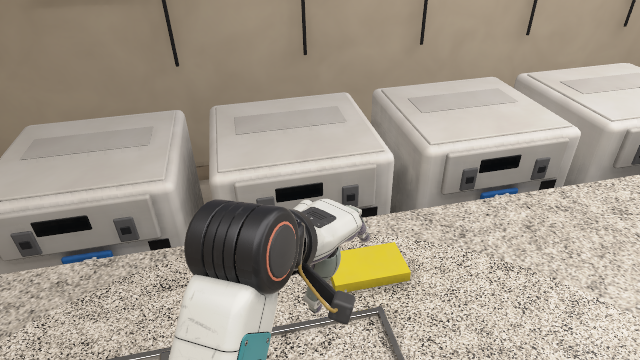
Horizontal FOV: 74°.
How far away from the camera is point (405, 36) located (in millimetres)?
3113

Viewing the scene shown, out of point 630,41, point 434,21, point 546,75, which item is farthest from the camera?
point 630,41

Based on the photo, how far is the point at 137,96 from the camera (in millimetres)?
2938

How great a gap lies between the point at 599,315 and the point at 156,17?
274.4cm

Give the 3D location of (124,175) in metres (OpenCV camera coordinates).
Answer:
(-0.732, -0.017, 1.598)

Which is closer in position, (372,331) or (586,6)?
(372,331)

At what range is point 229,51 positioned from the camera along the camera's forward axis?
290.6 centimetres

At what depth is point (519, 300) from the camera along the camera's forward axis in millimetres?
1153

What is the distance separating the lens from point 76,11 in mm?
2588

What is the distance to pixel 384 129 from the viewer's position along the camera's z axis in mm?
2178

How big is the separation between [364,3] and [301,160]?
1736mm

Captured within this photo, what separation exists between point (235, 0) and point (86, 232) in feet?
5.970

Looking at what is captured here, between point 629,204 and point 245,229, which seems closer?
point 245,229

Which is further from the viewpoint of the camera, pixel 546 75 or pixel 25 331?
pixel 546 75

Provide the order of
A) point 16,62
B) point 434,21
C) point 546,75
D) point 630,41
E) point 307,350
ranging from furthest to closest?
point 630,41 → point 434,21 → point 16,62 → point 546,75 → point 307,350

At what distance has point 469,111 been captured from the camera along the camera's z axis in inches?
78.58

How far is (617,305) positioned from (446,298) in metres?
0.445

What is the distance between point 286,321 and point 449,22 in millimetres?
2729

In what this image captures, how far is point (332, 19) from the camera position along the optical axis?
9.636 feet

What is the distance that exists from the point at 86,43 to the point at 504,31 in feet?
9.678

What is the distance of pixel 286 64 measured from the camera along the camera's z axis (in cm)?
303.8

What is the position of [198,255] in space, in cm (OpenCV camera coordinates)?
(-9.3, 5.8, 32.8)

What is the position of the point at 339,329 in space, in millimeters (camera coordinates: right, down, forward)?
(50, 381, 1089)
